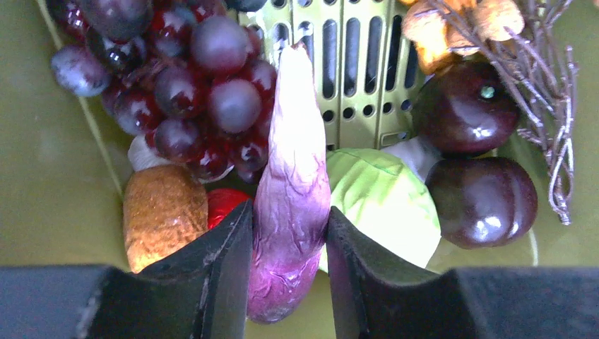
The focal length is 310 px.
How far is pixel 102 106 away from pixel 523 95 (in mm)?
222

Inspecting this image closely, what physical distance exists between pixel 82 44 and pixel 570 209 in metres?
0.255

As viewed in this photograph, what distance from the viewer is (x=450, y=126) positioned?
7.26 inches

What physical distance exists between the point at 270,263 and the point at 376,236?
5.8 cm

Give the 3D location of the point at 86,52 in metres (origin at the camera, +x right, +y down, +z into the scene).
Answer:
(-0.078, -0.045, 0.114)

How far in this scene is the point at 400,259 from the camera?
0.082m

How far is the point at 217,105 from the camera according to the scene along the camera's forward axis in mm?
108

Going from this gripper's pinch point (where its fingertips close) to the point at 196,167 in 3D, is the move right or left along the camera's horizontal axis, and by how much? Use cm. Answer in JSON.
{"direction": "left", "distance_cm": 4.2}

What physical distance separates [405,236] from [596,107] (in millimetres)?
119

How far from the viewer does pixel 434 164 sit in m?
0.199

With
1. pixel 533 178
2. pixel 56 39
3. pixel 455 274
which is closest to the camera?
pixel 455 274

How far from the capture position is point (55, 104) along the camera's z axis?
0.118m

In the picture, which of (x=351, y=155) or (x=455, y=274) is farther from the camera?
(x=351, y=155)

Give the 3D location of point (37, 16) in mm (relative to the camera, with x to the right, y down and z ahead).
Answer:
(-98, -59, 115)

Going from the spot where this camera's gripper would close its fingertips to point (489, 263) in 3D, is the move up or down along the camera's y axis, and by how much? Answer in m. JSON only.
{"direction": "down", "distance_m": 0.046}

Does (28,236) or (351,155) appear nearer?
(28,236)

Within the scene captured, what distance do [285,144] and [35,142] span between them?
3.46 inches

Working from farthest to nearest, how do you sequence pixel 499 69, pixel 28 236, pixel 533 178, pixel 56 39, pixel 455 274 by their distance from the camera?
pixel 533 178
pixel 499 69
pixel 56 39
pixel 28 236
pixel 455 274

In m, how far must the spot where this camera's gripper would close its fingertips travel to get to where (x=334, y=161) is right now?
0.045

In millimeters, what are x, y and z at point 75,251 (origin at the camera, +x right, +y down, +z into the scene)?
(-85, 30, 117)

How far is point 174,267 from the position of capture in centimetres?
7.3

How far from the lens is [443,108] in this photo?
184 mm

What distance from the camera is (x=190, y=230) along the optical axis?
0.144 meters

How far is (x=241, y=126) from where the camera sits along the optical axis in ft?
0.382

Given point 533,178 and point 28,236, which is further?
point 533,178

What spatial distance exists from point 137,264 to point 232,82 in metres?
0.092

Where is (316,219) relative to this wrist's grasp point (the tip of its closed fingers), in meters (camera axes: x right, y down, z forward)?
(0.011, 0.000, -0.028)
